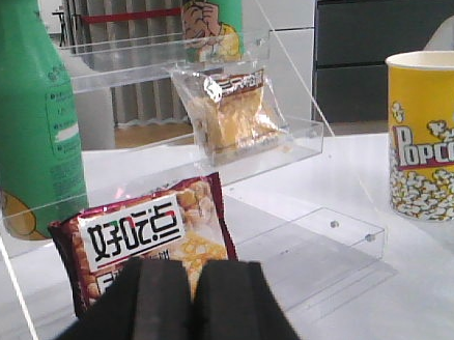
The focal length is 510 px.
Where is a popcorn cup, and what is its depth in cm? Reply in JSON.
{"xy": [433, 132], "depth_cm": 54.5}
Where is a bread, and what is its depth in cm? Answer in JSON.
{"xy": [231, 110], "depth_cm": 48.0}
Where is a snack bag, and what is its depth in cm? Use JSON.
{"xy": [143, 239], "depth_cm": 36.7}
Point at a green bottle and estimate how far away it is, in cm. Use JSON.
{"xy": [29, 132], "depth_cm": 35.2}
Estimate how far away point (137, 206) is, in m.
0.369
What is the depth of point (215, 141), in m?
0.479
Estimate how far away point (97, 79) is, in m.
0.444
